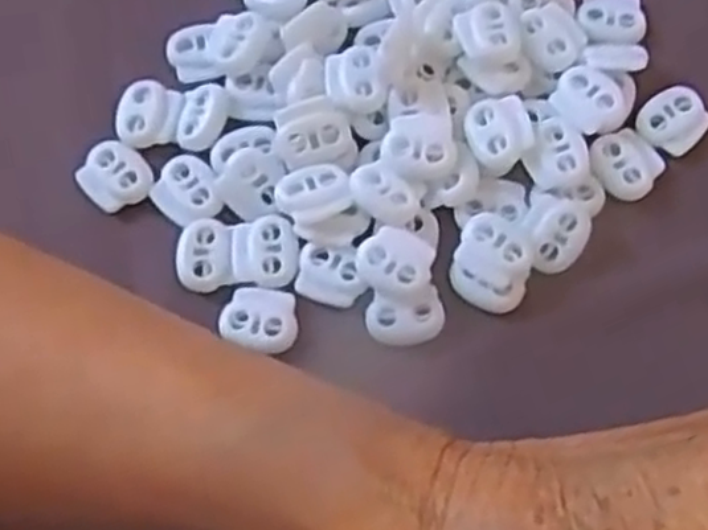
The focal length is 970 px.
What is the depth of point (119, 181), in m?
0.29
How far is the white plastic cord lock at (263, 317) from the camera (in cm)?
28.0
